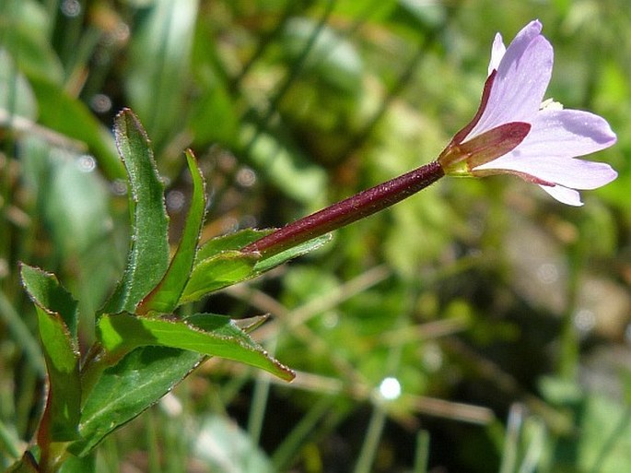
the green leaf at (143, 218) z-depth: 11.7 centimeters.
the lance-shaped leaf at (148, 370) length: 2.0 centimeters.
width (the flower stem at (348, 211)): 0.2 centimeters.
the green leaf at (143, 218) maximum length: 1.7 centimeters.
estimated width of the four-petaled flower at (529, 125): 1.3 centimeters.
